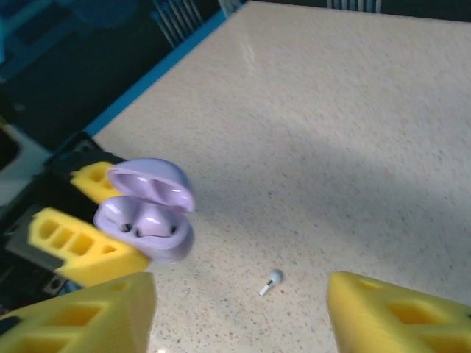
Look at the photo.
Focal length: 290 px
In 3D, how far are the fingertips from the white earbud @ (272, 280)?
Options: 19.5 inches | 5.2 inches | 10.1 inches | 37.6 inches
10.1 inches
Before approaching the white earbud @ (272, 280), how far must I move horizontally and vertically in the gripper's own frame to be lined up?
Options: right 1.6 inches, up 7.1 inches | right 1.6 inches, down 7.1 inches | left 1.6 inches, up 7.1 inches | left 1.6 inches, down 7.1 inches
right 1.6 inches, down 7.1 inches
